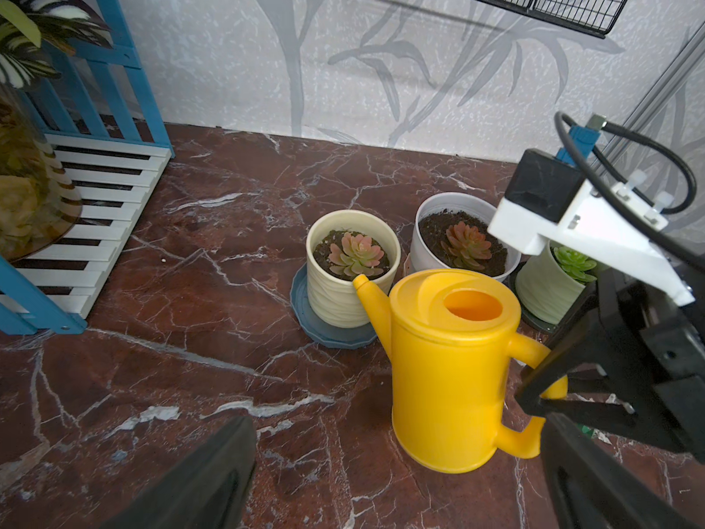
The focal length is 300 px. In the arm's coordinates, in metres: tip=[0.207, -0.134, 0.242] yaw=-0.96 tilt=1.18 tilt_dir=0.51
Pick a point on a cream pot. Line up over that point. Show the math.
Cream pot: at (354, 283)
Spot straight below the gripper: (332, 494)
Gap right in the image: about -0.009 m (as if seen from straight overhead; perspective puts the point's pixel right of the landing spot)
Gap up in the image: about 0.146 m
Image right, in the arm's axes = (cos(yaw), sin(yaw)) = (cos(-0.96), sin(-0.96)) = (0.574, -0.819)
Image up, in the arm's axes = (-sin(yaw), cos(yaw)) = (0.819, 0.574)
Move = gap right * image right + gap up * image up = -0.009 * (0.574, -0.819) + 0.146 * (0.819, 0.574) = (0.114, 0.091) m
Target = tip + move = (0.207, -0.134) + (0.114, 0.091) = (0.321, -0.043) m
Distance to move = sqrt(0.114^2 + 0.091^2) = 0.146 m
Lined up to begin with (within 0.02 m)? 0.146 >= 0.02, so no
